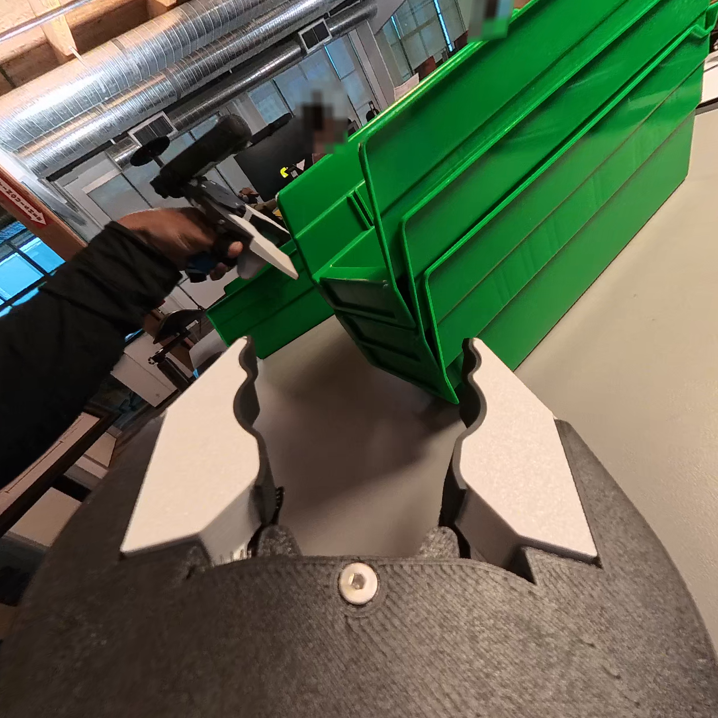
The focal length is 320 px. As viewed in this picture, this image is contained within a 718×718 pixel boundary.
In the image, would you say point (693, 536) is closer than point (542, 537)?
No

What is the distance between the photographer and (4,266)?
480.6cm

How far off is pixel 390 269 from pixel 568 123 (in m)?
0.131

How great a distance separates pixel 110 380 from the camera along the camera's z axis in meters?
4.095

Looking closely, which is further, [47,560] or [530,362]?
[530,362]

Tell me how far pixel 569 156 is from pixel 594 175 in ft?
0.100

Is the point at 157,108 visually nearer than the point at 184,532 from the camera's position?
No

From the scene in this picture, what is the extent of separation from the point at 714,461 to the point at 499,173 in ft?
0.490

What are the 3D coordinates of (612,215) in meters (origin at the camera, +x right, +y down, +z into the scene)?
(0.169, -0.094, 0.214)

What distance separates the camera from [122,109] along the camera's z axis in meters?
4.113

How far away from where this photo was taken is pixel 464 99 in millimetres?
132

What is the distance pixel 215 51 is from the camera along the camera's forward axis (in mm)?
4456

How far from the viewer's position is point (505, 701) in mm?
39

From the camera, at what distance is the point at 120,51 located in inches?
137.60

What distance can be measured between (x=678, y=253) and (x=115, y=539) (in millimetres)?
310

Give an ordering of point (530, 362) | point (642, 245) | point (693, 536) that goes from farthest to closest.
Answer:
point (642, 245), point (530, 362), point (693, 536)

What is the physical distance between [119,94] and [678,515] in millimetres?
6007

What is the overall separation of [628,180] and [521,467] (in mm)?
242

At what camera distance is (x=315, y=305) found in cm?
45.1

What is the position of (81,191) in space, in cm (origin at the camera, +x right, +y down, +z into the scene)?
(-410.0, -246.6, 479.9)

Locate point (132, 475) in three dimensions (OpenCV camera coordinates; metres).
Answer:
(-0.049, 0.026, 0.070)

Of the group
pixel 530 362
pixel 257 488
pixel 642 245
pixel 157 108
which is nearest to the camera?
pixel 257 488

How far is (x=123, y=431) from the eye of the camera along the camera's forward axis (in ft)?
12.692
